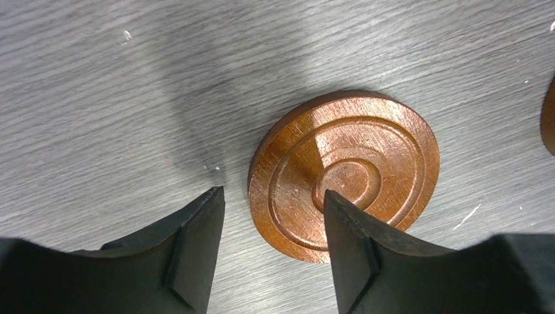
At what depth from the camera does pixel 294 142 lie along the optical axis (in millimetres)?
136

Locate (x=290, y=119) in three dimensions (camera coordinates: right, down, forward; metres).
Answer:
(0.006, -0.019, 0.135)

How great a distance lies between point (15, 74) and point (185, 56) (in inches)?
2.72

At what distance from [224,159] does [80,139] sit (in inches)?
2.67

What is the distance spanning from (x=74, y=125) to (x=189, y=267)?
9.0cm

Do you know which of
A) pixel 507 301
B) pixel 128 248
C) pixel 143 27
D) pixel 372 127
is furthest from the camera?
pixel 372 127

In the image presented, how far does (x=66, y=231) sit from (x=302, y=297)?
16.1 centimetres

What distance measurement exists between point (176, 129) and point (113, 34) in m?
0.046

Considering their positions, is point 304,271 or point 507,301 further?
point 304,271

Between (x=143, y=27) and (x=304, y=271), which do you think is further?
(x=304, y=271)

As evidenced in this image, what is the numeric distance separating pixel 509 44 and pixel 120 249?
0.621 ft

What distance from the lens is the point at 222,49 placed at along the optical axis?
0.403ft

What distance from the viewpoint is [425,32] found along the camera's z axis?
0.434 feet

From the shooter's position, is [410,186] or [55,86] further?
[410,186]

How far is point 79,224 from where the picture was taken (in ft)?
0.504

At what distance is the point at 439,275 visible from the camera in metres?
0.047

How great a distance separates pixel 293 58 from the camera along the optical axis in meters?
0.129

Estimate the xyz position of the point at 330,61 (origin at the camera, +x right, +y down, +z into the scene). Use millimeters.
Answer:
(25, -46, 132)

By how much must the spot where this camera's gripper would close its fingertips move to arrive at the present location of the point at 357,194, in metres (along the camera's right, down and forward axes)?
(0.047, 0.002, 0.006)

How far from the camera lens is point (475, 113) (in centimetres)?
15.8

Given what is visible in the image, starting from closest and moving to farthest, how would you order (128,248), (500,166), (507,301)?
(507,301) → (128,248) → (500,166)

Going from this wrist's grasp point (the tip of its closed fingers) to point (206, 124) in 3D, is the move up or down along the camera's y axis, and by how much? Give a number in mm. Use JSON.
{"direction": "up", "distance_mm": 34}

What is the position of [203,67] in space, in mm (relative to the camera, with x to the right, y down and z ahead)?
(-33, -40, 125)

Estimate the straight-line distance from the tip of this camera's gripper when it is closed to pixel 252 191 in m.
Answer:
0.011

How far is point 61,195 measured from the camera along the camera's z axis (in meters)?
0.144

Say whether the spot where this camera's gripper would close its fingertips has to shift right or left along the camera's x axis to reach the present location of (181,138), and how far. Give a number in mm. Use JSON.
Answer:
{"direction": "left", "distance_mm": 45}

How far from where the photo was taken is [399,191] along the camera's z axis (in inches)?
6.18
